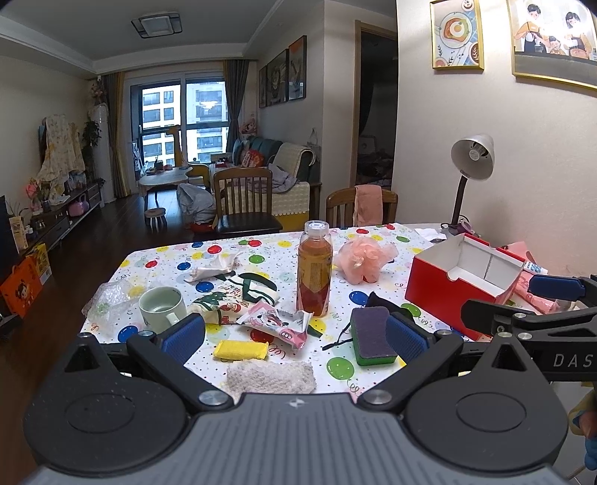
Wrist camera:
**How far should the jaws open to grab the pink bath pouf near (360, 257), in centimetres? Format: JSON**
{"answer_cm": 10.7}

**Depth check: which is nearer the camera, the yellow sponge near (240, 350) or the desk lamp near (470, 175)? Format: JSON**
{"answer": "yellow sponge"}

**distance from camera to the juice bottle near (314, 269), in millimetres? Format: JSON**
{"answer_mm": 491}

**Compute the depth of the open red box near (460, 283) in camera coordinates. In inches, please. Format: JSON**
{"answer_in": 18.1}

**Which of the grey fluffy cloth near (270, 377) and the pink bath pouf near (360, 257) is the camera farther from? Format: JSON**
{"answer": "pink bath pouf"}

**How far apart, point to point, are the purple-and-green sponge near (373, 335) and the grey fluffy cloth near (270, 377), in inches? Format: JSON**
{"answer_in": 7.2}

